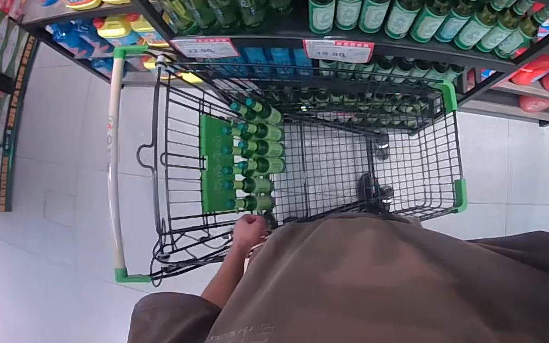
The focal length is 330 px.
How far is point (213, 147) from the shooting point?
0.888 metres

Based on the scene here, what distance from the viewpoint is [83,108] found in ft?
5.184

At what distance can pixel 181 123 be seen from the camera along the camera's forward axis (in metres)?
0.800

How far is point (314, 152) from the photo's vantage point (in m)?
1.116

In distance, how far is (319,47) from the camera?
653 mm

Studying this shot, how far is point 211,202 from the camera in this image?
871 mm

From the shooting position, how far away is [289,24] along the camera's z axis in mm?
654

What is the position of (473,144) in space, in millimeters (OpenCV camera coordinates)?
(980, -131, 1442)

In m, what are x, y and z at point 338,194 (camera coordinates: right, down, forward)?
(0.220, 0.081, 1.139)

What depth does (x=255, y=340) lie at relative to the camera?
264 millimetres

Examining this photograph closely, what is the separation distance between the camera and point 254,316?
29.8 centimetres
